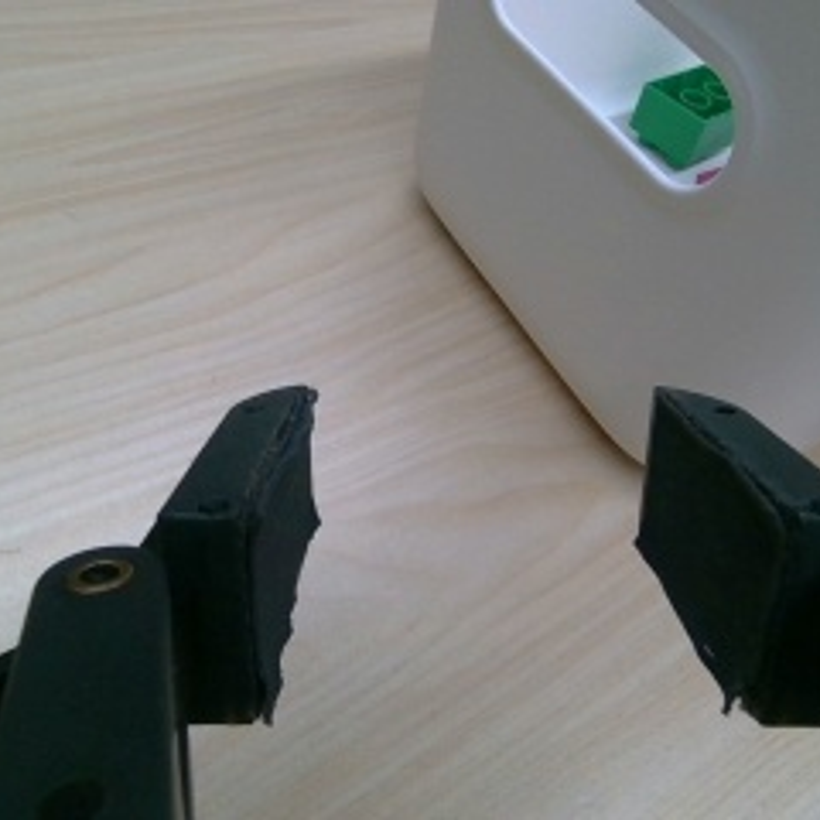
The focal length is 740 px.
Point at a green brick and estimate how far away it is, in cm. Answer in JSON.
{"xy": [685, 114], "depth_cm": 28.7}
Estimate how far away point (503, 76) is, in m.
0.20
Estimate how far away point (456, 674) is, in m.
0.18
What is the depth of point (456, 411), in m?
0.23
